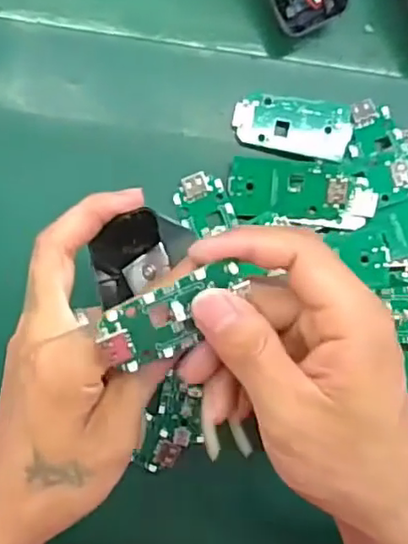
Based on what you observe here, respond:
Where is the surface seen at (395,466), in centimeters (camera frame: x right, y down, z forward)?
(7.4, 7.5, 23.5)

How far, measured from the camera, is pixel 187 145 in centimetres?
34.9

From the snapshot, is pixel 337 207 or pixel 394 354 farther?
pixel 337 207

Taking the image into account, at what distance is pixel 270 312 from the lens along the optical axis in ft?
0.829

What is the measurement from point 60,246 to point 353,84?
0.200 m

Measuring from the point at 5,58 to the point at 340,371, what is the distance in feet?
0.853

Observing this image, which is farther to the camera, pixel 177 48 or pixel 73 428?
pixel 177 48

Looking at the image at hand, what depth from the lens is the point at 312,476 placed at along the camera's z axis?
23.3 centimetres

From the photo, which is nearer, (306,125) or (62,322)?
(62,322)

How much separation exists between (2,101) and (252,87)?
0.142 m

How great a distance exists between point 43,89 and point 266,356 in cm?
21.5

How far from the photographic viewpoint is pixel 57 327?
257 millimetres

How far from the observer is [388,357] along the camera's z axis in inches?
9.15

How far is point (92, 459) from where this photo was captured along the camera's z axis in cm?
24.6

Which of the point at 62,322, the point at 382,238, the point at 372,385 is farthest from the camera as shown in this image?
the point at 382,238

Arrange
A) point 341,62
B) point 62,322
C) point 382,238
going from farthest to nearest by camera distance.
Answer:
point 341,62 > point 382,238 > point 62,322

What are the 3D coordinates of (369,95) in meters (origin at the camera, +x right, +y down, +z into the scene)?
(0.092, -0.099, 0.357)

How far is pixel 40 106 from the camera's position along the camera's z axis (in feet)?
1.158

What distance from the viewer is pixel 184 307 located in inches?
9.44

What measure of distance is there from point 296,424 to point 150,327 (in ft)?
0.220

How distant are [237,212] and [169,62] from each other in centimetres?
9.1

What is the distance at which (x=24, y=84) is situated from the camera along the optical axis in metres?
0.354

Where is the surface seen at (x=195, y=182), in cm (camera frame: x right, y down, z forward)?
(-0.5, -4.9, 34.8)
